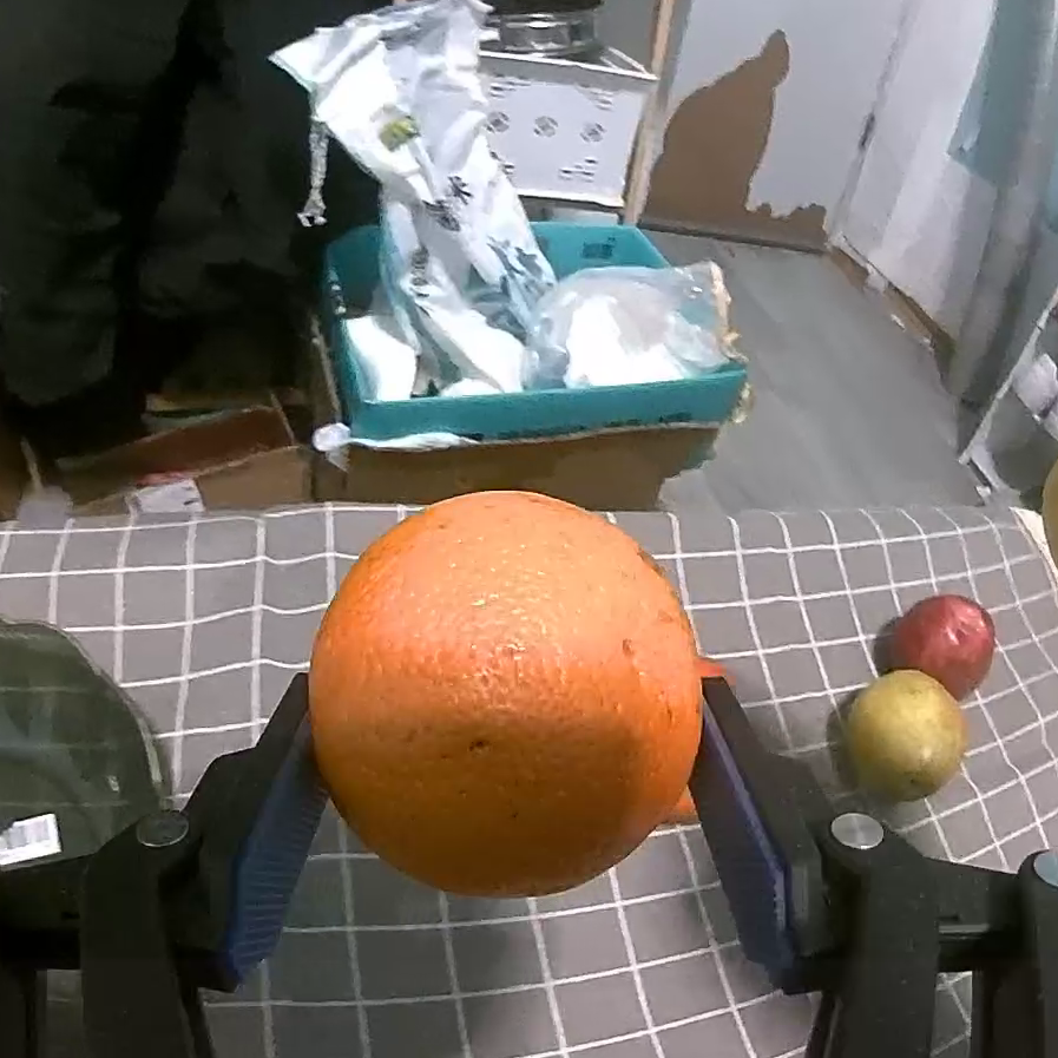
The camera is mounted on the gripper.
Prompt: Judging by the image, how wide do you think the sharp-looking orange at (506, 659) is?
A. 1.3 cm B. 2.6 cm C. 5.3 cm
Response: C

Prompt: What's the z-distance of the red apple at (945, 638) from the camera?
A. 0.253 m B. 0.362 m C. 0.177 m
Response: B

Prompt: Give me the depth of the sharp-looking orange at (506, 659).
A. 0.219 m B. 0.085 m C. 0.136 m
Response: B

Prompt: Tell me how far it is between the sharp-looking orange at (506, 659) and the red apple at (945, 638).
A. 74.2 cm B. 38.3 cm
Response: B

